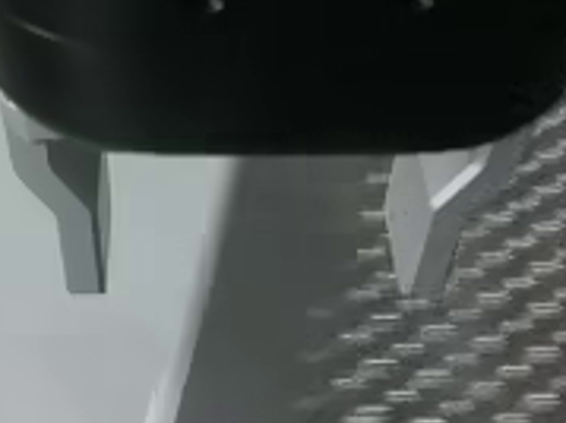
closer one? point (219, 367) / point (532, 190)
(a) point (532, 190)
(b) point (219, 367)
(b)
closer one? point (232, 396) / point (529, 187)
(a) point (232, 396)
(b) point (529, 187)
(a)
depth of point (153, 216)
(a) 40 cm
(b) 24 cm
(a)
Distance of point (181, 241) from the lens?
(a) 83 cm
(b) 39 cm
(b)
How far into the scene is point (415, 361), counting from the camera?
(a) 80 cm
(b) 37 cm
(b)
